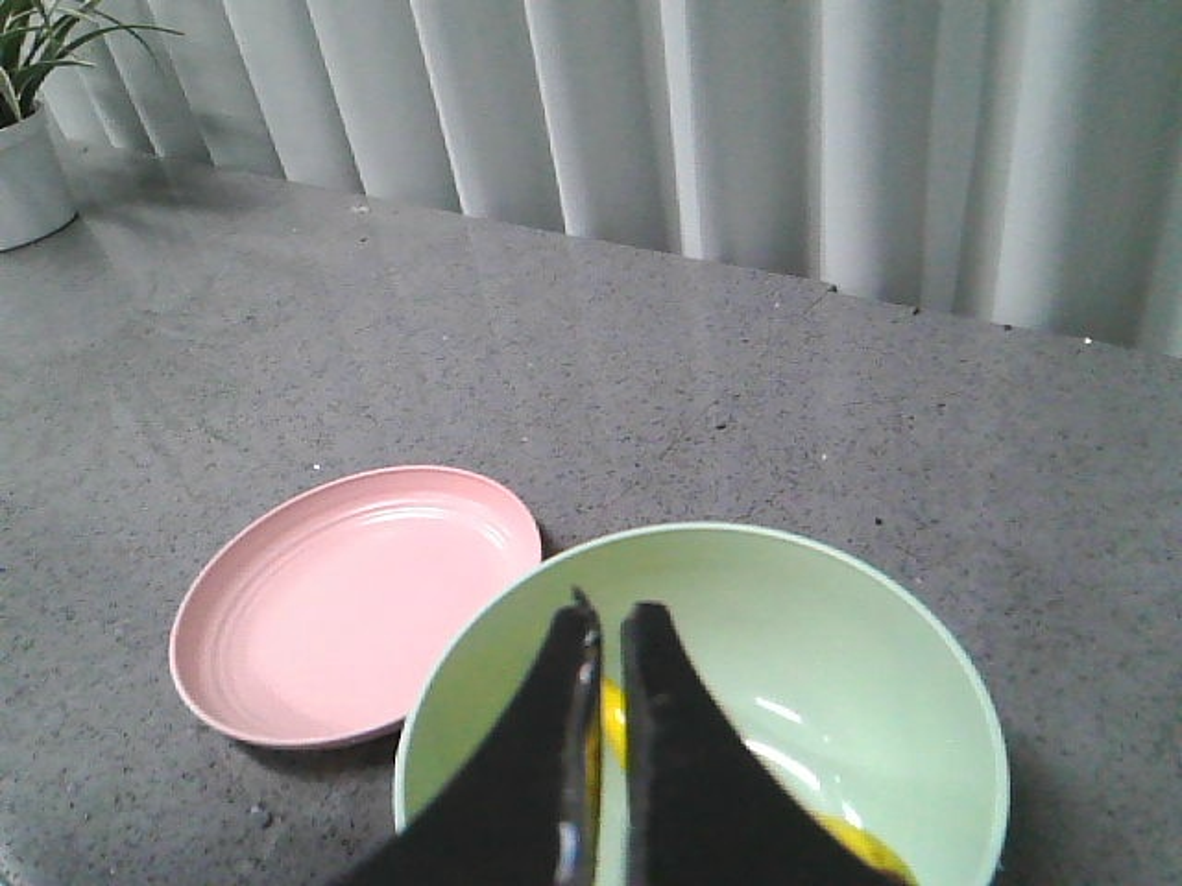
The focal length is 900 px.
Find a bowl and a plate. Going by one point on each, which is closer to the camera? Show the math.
Bowl: at (813, 628), depth ≈ 36.2 cm
Plate: at (351, 600), depth ≈ 50.7 cm
Depths: 36.2 < 50.7
Answer: bowl
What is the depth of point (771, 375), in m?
0.63
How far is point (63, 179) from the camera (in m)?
1.14
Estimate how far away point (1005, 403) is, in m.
0.56
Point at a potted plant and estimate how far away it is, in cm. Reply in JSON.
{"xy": [30, 148], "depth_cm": 107.1}
